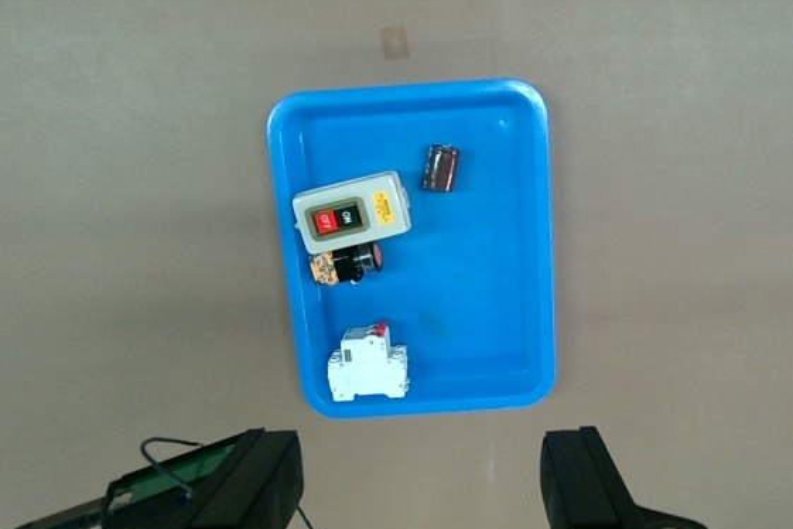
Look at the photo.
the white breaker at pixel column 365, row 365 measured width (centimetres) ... 8
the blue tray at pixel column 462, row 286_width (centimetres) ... 26
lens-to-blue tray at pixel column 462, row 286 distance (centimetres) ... 57
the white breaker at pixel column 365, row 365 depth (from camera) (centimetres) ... 55
